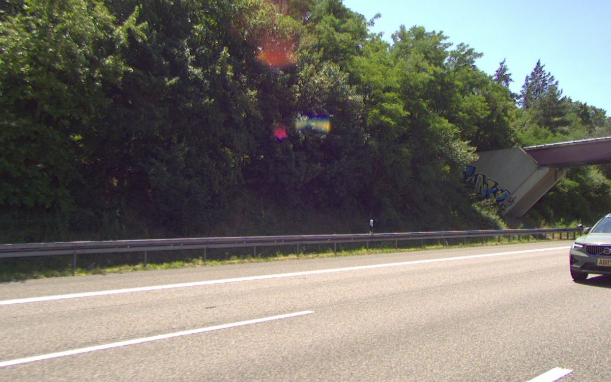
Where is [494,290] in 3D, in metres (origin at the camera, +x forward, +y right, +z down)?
(9.87, 3.76, 1.91)

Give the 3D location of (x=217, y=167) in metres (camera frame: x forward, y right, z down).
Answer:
(20.56, -3.75, -0.95)

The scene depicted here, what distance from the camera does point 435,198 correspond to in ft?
117

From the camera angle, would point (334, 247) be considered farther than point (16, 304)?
Yes

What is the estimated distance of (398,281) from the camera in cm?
1099

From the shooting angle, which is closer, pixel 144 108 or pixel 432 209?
pixel 144 108

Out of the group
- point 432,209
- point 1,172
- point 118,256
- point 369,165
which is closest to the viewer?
point 118,256

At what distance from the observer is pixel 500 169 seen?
130 feet

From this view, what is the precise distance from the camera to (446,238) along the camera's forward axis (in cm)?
2483

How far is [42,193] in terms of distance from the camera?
15.5m

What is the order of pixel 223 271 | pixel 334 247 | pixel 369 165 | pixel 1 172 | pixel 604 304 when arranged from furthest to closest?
pixel 369 165 > pixel 334 247 > pixel 1 172 > pixel 223 271 > pixel 604 304

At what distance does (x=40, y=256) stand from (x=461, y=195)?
28.9m

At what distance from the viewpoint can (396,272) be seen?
1266 cm

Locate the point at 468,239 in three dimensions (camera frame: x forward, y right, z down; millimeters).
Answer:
(26014, 8536, 2460)

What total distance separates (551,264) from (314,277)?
26.3 feet

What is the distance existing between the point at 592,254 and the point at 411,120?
63.0 feet

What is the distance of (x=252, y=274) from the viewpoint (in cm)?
1189

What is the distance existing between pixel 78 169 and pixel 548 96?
5177 centimetres

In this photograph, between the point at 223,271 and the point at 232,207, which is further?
the point at 232,207

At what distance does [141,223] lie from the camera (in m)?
18.1

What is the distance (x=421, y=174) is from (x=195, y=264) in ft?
67.8

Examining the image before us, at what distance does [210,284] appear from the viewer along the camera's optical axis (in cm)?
1014

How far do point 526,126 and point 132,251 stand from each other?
51.1 metres
